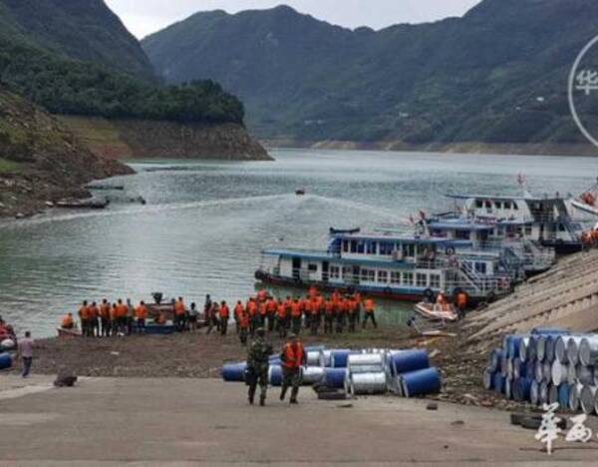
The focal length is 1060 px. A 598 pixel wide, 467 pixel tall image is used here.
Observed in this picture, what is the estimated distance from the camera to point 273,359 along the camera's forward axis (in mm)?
30469

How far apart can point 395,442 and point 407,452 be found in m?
1.05

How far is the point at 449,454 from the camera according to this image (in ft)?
59.9

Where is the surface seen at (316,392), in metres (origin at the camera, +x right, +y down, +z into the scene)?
(0.44, 4.00, 26.69)

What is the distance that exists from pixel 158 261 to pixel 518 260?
1028 inches

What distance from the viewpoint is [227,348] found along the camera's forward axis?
133ft

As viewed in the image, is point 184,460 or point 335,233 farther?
point 335,233

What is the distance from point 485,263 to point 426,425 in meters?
43.2

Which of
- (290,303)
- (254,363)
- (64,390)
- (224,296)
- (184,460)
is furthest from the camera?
(224,296)

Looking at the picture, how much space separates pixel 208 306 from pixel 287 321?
464 cm

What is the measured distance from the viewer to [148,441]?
1945cm

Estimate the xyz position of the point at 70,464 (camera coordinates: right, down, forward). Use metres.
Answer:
(-3.76, 3.80, 17.47)

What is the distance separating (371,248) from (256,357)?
42521 millimetres

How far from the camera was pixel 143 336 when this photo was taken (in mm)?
44156

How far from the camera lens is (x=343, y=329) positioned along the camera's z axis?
45531mm

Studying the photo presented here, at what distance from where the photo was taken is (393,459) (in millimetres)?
17875

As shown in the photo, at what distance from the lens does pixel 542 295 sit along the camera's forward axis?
48562 mm

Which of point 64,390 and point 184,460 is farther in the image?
point 64,390

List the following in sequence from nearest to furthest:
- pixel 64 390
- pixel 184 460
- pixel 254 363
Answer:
pixel 184 460 < pixel 254 363 < pixel 64 390

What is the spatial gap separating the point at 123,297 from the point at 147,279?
7785mm

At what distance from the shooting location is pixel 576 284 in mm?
46812

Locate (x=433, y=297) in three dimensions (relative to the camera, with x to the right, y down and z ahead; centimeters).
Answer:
(760, 364, 6019)

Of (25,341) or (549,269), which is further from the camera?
(549,269)
